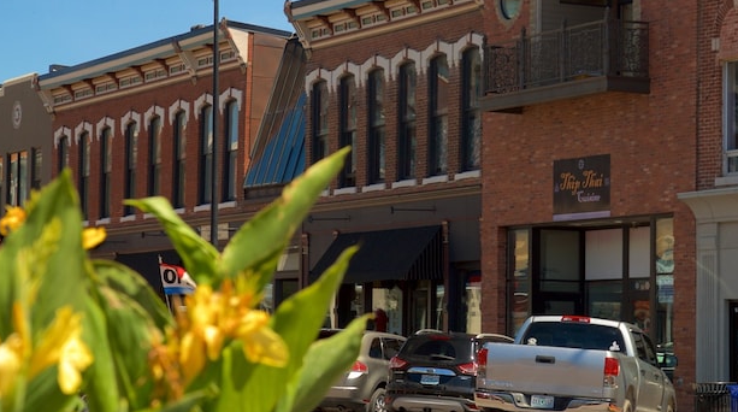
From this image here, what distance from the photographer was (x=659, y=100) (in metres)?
30.8

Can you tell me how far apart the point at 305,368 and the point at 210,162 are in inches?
1733

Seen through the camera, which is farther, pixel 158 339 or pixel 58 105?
pixel 58 105

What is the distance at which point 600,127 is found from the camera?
3221cm

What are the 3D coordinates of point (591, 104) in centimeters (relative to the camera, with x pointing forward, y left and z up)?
(3249, -433, 198)

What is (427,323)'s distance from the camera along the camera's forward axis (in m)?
38.0

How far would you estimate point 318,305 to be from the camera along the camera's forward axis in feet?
10.1

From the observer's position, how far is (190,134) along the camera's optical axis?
46544 mm

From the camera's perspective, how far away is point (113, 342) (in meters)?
3.08

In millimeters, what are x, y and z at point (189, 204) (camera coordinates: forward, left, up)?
(46560, 4918, 54)

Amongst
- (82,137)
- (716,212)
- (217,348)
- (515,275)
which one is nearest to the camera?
(217,348)

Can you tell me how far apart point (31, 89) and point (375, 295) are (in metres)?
20.3

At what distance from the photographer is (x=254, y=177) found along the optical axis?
143 feet

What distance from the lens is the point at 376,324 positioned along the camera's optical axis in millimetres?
37626

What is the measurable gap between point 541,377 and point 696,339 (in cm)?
772

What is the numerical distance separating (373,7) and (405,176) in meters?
4.06

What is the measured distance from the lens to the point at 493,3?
35.2m

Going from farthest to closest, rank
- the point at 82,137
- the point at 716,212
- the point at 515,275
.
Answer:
the point at 82,137 → the point at 515,275 → the point at 716,212

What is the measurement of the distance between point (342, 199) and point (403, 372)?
43.8 ft

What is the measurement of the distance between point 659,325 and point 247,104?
16415 millimetres

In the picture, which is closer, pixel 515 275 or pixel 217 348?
pixel 217 348

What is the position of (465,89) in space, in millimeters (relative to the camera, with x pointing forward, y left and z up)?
(36671, -2104, 2540)
